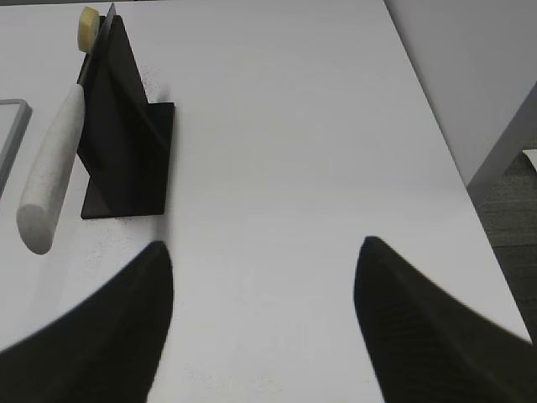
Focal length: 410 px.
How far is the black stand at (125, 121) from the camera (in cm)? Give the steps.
Actual size ~ 18.2 cm
Edge pixels: (124, 215), (127, 36)
Size in the image = sqrt((127 - 124)**2 + (215 - 36)**2) = 179 px
Depth = focal length * actual size / size in the image = 410 * 18.2 / 179 = 41.7 cm
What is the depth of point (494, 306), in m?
0.36
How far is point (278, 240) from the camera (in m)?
0.39
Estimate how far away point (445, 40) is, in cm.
47.2
